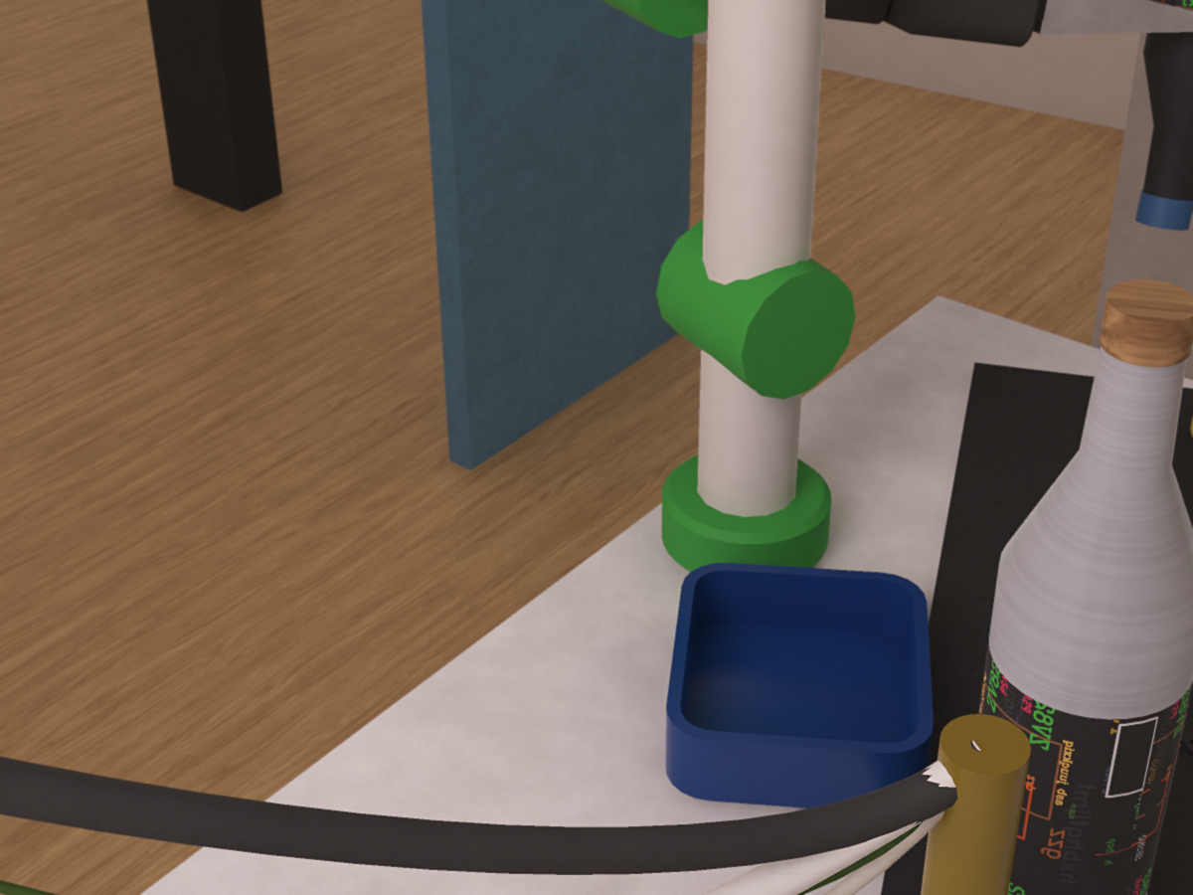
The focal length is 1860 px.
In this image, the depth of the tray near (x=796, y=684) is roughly 91.5 centimetres.
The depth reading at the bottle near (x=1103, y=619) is 65.3 centimetres.
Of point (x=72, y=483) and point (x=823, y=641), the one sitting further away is point (x=72, y=483).
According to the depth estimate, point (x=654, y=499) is 267.9 centimetres from the camera.
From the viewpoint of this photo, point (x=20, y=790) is 43.7 centimetres away.
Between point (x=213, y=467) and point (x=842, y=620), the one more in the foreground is point (x=842, y=620).
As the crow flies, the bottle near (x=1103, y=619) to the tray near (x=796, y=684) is 28.0 centimetres.
